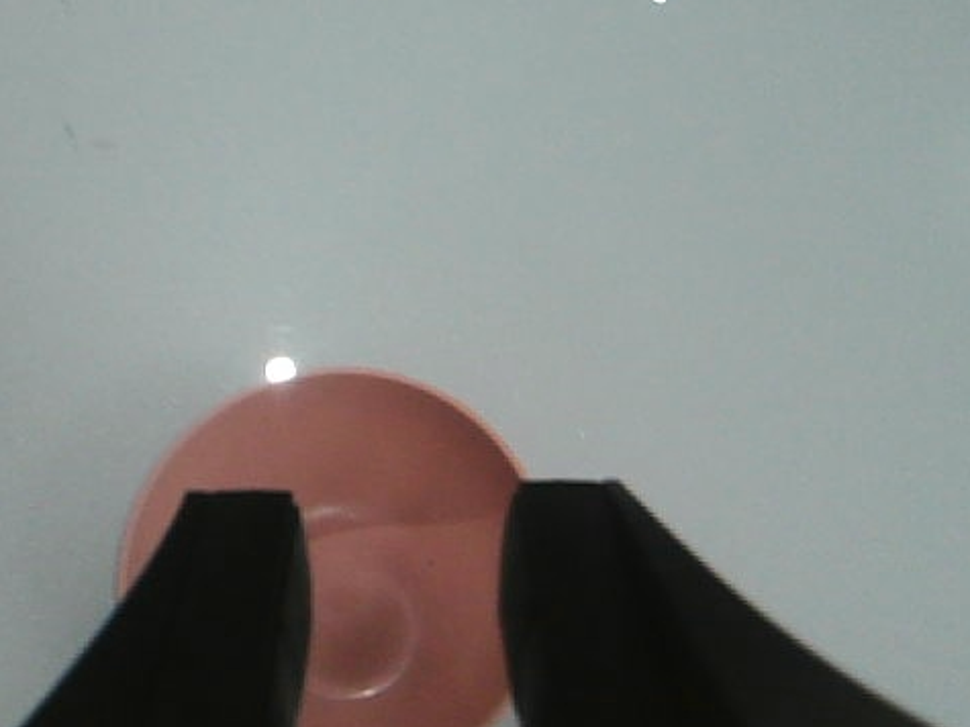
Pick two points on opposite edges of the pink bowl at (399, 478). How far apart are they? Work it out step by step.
Actual span ≈ 13.3 cm
Edges: (217, 413), (493, 717)
Span in the image = √((493 - 217)² + (717 - 413)²) = 411 px
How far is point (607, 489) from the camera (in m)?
0.109
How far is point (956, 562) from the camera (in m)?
0.366
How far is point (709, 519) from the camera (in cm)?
37.8
